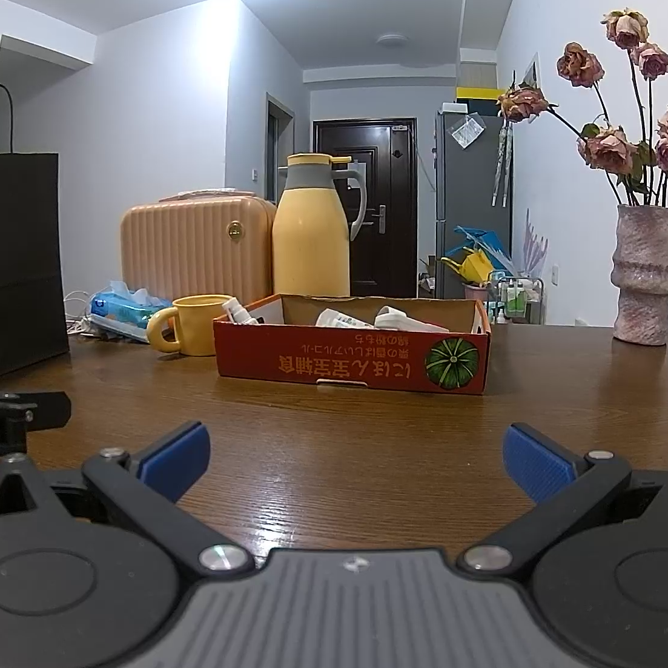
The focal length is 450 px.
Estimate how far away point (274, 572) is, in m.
0.05
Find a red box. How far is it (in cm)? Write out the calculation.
Pixel: (287, 348)
Endpoints: (214, 333), (489, 348)
Span in pixels = sqrt((489 - 214)^2 + (348 - 333)^2) = 275 px
True span: about 32.0 cm
Depth = focal length * true span / span in pixels = 450 * 32.0 / 275 = 52.4 cm
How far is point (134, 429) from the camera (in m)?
0.38
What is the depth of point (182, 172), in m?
2.90
